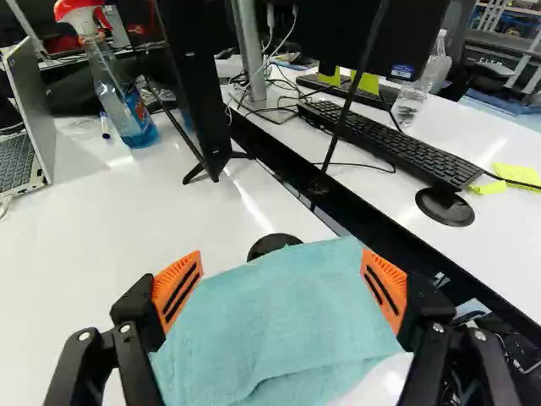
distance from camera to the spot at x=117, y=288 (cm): 26
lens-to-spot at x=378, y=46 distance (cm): 36
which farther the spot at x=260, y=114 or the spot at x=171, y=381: spot at x=260, y=114
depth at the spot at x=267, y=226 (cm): 32
